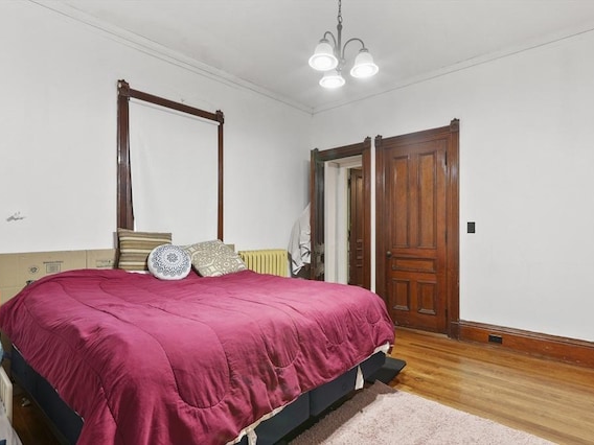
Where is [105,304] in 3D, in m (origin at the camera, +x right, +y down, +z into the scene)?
(-0.96, 0.41, 1.78)

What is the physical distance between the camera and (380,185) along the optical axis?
4082 mm

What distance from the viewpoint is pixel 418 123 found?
3.82 m

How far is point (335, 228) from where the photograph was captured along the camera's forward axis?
4984 mm

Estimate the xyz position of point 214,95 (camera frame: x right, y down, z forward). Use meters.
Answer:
(-0.87, -1.36, 3.78)

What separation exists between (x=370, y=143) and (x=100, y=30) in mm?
2871

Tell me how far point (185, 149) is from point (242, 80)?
1.14 m

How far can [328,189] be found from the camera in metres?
4.84

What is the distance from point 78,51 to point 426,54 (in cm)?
303

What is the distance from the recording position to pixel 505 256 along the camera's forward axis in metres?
3.21

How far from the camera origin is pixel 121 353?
120 centimetres

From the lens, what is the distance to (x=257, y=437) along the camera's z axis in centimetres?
152

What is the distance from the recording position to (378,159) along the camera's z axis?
13.5 ft

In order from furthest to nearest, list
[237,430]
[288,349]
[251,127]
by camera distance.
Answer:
1. [251,127]
2. [288,349]
3. [237,430]

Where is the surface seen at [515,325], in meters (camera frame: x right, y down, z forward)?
(2.00, 0.94, 3.14)

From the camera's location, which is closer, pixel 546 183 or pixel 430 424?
pixel 430 424

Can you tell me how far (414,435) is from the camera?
70.1 inches

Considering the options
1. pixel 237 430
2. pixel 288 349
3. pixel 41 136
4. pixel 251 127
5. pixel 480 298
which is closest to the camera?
pixel 237 430

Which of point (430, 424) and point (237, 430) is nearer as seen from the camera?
point (237, 430)

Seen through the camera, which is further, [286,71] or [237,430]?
[286,71]

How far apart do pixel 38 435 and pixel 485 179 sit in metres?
3.82

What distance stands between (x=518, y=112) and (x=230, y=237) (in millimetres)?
3090

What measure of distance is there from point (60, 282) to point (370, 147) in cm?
333
